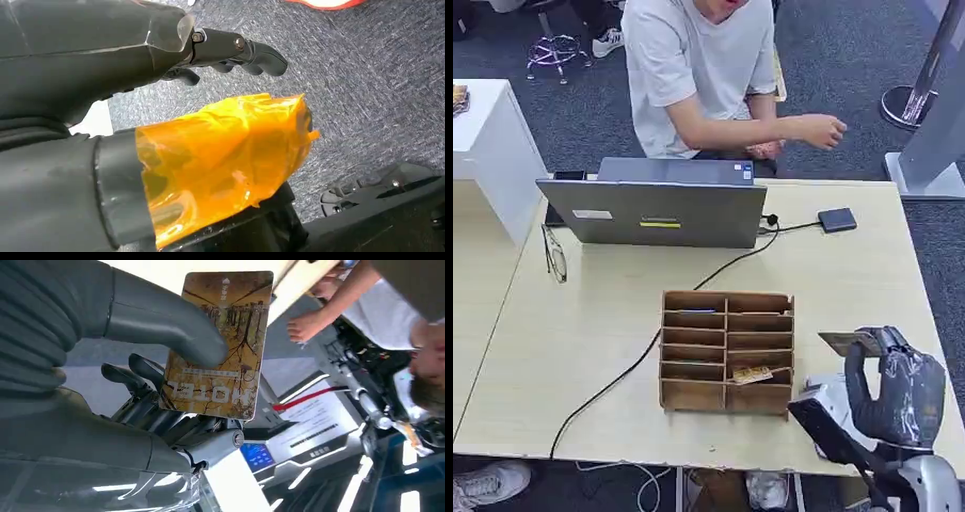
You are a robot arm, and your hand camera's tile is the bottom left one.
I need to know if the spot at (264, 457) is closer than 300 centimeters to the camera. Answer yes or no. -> no
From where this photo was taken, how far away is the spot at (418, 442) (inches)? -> The spot at (418, 442) sits about 66.2 inches away.
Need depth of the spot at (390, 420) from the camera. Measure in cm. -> I'd say 169.8 centimeters.
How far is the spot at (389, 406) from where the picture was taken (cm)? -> It's roughly 174.9 centimeters from the lens.
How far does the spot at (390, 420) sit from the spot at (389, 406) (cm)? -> I get 12.3 centimeters.
